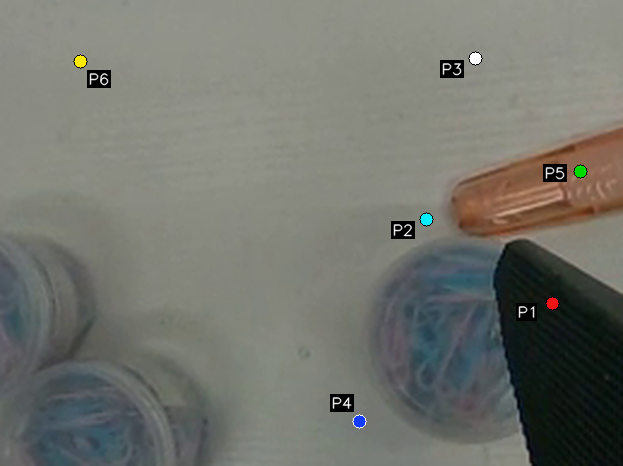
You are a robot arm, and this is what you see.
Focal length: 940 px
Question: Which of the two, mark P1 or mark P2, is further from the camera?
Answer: Mark P2.

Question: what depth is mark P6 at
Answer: 34.5 cm.

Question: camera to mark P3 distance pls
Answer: 32.8 cm.

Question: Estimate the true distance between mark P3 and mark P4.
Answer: 13.2 cm.

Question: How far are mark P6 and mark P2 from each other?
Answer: 14.1 cm.

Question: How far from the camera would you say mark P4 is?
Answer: 32.9 cm.

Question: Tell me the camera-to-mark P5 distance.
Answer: 31.1 cm.

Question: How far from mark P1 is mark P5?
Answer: 19.7 cm.

